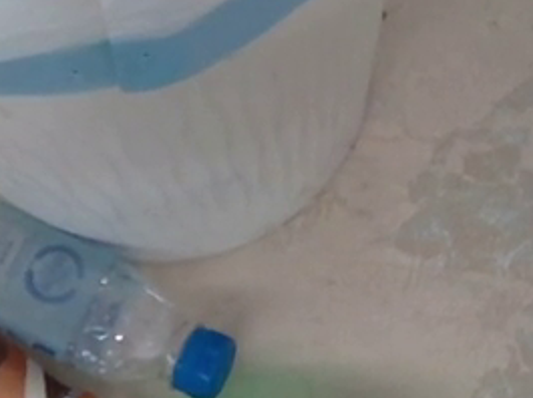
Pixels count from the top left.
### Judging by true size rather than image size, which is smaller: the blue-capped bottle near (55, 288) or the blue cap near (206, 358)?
The blue cap.

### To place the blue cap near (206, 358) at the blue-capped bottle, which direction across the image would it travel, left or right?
Left.

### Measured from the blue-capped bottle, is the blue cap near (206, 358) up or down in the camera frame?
Down.

